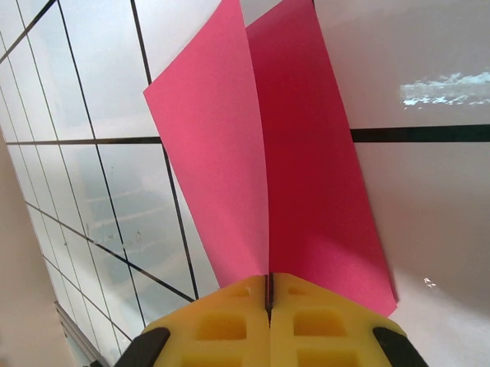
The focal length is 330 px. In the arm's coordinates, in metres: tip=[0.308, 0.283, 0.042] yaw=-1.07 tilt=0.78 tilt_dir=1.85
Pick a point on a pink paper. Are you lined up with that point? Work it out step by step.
Pink paper: at (203, 104)
Spot straight below the gripper: (324, 255)
Gap right in the image ≈ -0.058 m
Gap up in the image ≈ 0.049 m
Image right, in the arm's axes = (cos(yaw), sin(yaw)) = (cos(-1.07), sin(-1.07)) = (0.480, -0.877)
Image up, in the arm's axes = (-sin(yaw), cos(yaw)) = (0.877, 0.480)
Move = gap right × image right + gap up × image up = -0.058 × (0.480, -0.877) + 0.049 × (0.877, 0.480) = (0.015, 0.074) m
Goal = tip + move = (0.308, 0.283) + (0.015, 0.074) = (0.323, 0.357) m
Length of the move = √(0.015² + 0.074²) = 0.076 m
Lined up (within 0.02 m)? 0.076 ≥ 0.02, so no
